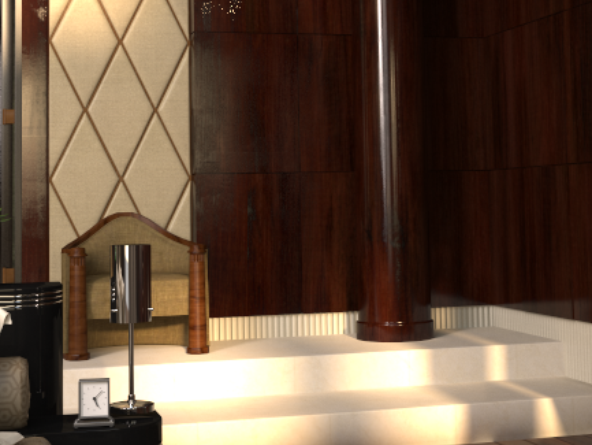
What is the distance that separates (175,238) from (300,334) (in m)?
0.71

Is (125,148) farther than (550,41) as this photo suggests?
Yes

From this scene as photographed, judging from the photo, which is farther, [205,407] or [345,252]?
[345,252]

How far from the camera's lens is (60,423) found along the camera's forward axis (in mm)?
2800

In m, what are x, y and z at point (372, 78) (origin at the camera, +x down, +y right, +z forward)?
(-0.60, 0.32, 5.02)

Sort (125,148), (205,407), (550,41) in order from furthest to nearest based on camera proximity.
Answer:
1. (125,148)
2. (550,41)
3. (205,407)

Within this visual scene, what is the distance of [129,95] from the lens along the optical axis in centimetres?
518

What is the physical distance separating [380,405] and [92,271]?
1368 millimetres

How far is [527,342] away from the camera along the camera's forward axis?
16.0ft

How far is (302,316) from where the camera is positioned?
210 inches

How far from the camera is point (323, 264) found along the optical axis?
5320 mm

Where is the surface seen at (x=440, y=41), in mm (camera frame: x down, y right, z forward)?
(-819, 659, 5450)

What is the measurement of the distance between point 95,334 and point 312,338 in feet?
2.97

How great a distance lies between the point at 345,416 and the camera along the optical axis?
165 inches

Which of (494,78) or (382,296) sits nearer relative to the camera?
(382,296)

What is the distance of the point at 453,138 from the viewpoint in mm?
5472

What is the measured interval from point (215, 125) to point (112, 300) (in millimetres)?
2404

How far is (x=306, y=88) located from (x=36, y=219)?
4.24ft

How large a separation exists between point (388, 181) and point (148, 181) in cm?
104

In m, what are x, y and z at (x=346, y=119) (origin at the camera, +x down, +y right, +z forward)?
(-0.45, 0.22, 5.34)

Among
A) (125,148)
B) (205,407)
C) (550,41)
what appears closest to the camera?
(205,407)

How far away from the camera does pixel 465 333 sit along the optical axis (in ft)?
17.3

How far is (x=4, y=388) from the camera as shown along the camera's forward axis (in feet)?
8.86
